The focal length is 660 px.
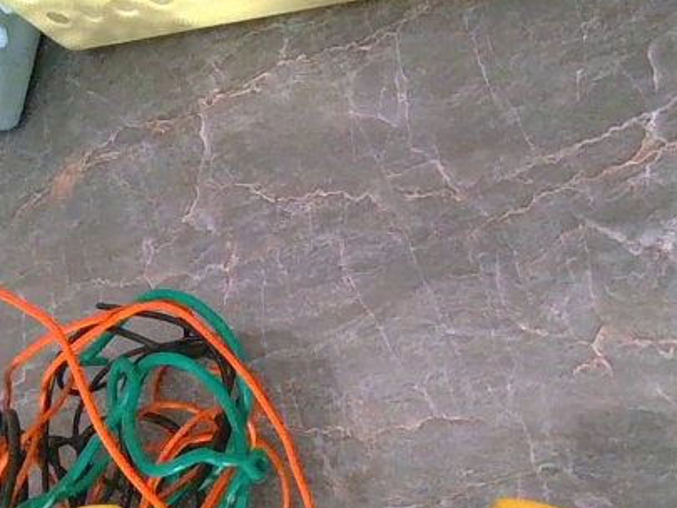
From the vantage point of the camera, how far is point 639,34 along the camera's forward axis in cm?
17.9

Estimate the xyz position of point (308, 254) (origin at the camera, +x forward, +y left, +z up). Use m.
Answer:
(0.196, 0.009, 0.000)

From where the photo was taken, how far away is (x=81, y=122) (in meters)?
0.248

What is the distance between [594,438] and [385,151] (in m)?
0.096

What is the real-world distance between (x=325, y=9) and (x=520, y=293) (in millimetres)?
115

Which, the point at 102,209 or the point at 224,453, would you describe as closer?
the point at 224,453

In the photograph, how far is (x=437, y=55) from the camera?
0.199 m

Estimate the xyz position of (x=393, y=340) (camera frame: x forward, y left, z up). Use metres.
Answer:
(0.179, -0.015, -0.024)

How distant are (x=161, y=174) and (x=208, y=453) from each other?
0.105m

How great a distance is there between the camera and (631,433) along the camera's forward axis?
0.152 m

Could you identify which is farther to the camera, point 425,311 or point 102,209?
point 102,209

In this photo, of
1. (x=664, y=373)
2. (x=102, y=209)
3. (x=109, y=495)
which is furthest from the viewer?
(x=102, y=209)

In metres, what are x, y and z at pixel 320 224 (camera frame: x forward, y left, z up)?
(0.197, 0.006, 0.009)

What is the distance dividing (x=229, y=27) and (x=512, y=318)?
0.142 m

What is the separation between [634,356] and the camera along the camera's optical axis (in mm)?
157

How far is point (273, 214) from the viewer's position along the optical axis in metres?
0.204

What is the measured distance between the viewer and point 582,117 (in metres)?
0.178

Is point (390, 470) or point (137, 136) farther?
point (137, 136)

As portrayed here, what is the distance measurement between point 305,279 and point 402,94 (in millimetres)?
63

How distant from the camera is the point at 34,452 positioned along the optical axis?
18.5cm

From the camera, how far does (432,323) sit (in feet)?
0.578

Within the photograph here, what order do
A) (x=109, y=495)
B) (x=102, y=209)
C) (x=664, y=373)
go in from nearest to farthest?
1. (x=664, y=373)
2. (x=109, y=495)
3. (x=102, y=209)
